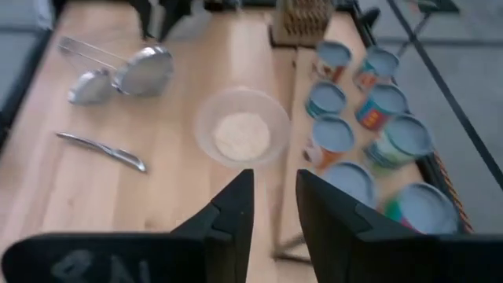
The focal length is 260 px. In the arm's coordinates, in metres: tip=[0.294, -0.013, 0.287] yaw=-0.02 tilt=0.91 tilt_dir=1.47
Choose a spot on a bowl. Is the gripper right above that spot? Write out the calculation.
Bowl: pixel (240, 99)
Going straight down, the gripper lands at: (239, 262)
Offset right in the image ~ -0.006 m
Offset up in the image ~ 0.266 m
Image right, in the arm's axes = (cos(yaw), sin(yaw)) = (cos(-0.02), sin(-0.02)) = (1.000, -0.020)
Image up, in the arm's axes = (-sin(yaw), cos(yaw)) = (0.020, 1.000)
Move = offset right * image right + offset up * image up = -0.006 * (1.000, -0.020) + 0.266 * (0.020, 1.000) = (-0.001, 0.266) m
New position = tip + move = (0.294, -0.013) + (-0.001, 0.266) = (0.293, 0.253) m
Length of the move = sqrt((-0.001)**2 + 0.266**2) = 0.266 m
Lined up (within 0.02 m)? 0.266 >= 0.02, so no
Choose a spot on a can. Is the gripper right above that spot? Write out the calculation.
Can: pixel (385, 103)
Going straight down, the gripper lands at: (239, 262)
Offset right in the image ~ 0.228 m
Offset up in the image ~ 0.227 m
Image right, in the arm's axes = (cos(yaw), sin(yaw)) = (cos(-0.02), sin(-0.02)) = (1.000, -0.020)
Image up, in the arm's axes = (-sin(yaw), cos(yaw)) = (0.020, 1.000)
Move = offset right * image right + offset up * image up = 0.228 * (1.000, -0.020) + 0.227 * (0.020, 1.000) = (0.233, 0.222) m
New position = tip + move = (0.294, -0.013) + (0.233, 0.222) = (0.527, 0.209) m
Length of the move = sqrt(0.233**2 + 0.222**2) = 0.322 m
Lined up (within 0.02 m)? 0.322 >= 0.02, so no
